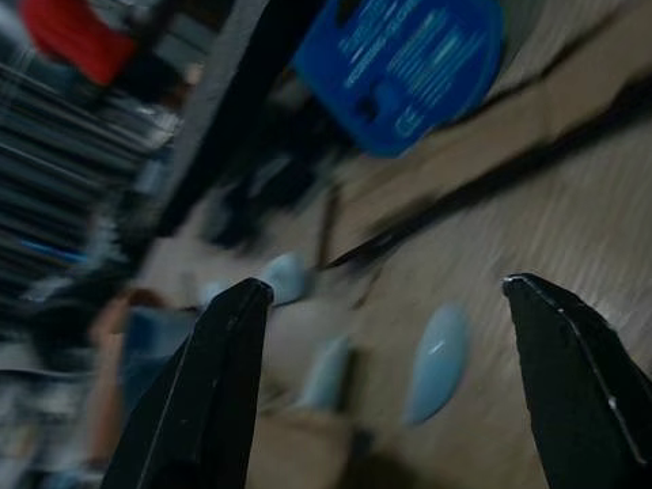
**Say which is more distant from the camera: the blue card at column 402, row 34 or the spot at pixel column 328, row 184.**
the spot at pixel column 328, row 184

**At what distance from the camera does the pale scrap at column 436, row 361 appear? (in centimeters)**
15.8 centimeters

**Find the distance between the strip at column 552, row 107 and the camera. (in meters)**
0.146 meters

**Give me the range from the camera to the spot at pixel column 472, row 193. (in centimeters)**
16.8 centimeters

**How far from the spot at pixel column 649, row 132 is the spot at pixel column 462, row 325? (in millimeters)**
69 millimeters

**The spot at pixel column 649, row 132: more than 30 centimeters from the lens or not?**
no

